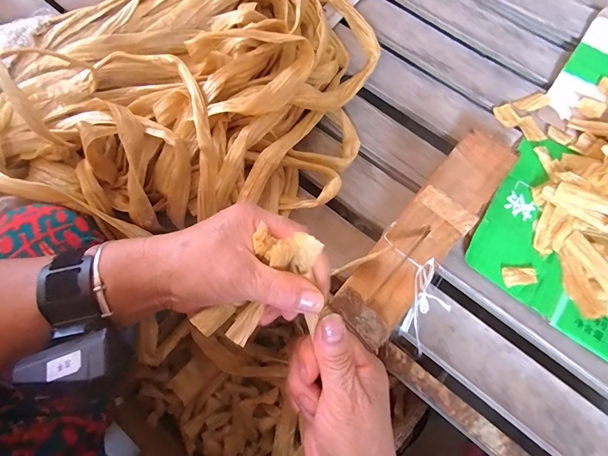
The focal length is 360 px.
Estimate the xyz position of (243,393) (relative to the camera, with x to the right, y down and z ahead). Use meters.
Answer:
(-0.083, 0.217, 0.485)

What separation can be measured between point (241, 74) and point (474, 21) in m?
0.343

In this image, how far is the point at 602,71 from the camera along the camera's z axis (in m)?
0.454

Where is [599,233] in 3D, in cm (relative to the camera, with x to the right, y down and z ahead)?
(29.5, 0.4, 39.3)

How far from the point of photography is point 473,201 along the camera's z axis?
1.262 ft

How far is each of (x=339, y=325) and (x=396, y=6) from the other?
459mm

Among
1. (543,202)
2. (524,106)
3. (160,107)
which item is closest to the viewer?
(160,107)

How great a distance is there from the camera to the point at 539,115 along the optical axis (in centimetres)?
45.1

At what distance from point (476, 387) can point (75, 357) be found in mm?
344

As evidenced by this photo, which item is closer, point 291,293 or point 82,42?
point 291,293

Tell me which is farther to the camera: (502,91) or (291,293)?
(502,91)

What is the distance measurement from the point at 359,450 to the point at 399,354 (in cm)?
15.1

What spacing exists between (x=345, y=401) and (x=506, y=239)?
10.30 inches

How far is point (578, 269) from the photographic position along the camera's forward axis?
1.257ft

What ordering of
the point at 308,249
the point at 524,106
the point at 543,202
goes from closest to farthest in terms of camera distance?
the point at 308,249
the point at 543,202
the point at 524,106

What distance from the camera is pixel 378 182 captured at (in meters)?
0.416

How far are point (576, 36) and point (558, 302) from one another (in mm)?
346

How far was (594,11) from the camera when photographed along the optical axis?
1.603 ft

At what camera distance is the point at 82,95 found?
368 mm

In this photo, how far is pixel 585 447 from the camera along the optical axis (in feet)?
1.170

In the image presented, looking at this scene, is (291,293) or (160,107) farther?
(160,107)

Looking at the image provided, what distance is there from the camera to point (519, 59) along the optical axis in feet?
1.588

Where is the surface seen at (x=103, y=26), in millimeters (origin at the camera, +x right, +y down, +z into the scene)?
(-238, -238, 395)
